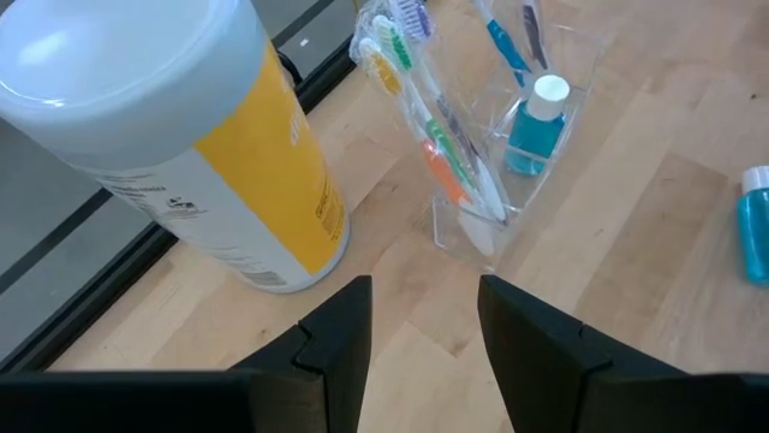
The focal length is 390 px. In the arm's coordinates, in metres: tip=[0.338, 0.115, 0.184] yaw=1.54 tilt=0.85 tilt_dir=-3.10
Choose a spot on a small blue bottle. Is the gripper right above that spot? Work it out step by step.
Small blue bottle: pixel (541, 119)
Going straight down, the gripper lands at: (425, 375)
Error right in the picture ≈ 0.086 m
Error up in the picture ≈ 0.152 m
Picture right, in the arm's axes = (cos(yaw), sin(yaw)) = (cos(1.54), sin(1.54)) = (0.031, 1.000)
Picture up, in the arm's axes = (-sin(yaw), cos(yaw)) = (-1.000, 0.031)
Move = error right · picture right + error up · picture up = 0.086 · (0.031, 1.000) + 0.152 · (-1.000, 0.031) = (-0.149, 0.091) m
New position = tip + move = (0.338, 0.115) + (-0.149, 0.091) = (0.189, 0.206) m
Distance to move = √((-0.149)² + 0.091²) = 0.175 m
Lined up (within 0.02 m)? 0.175 ≥ 0.02, so no
